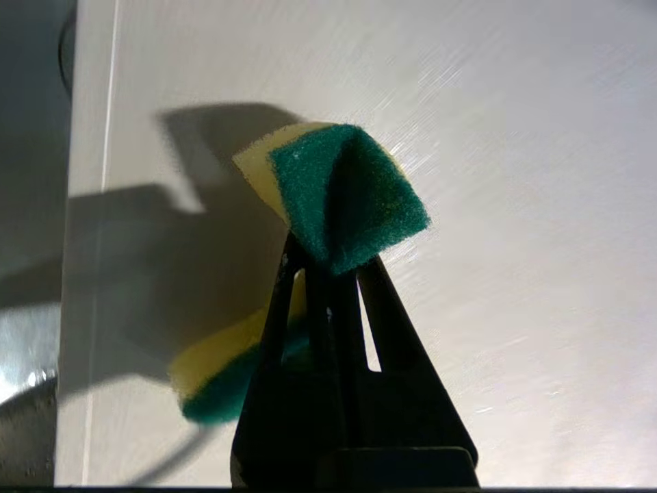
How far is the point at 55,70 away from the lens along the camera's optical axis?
1.258ft

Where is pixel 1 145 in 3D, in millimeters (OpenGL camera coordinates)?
(-275, 85, -354)

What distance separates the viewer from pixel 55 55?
383mm

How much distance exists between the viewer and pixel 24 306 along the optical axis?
37.7 centimetres

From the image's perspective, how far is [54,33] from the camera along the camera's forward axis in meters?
0.380

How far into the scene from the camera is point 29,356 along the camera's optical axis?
0.383 meters

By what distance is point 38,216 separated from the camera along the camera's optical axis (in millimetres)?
383

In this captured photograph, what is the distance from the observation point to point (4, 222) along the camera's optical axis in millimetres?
361

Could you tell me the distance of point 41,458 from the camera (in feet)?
1.059
